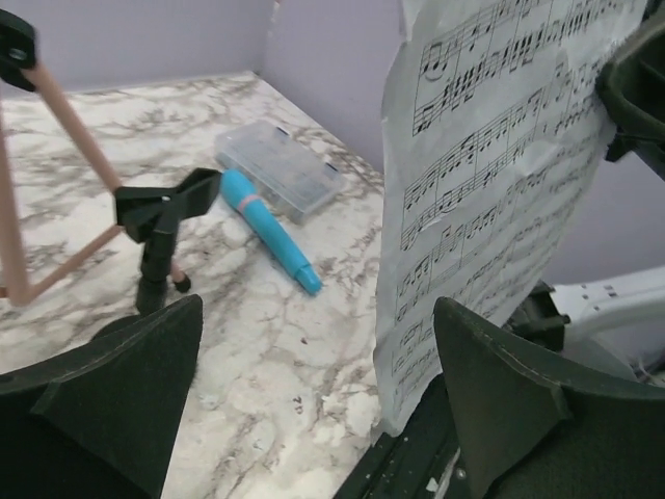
point (516, 20) z-depth: 13.1 cm
camera depth of point (21, 60): 24.1 cm
measured depth of point (150, 171): 61.7 cm
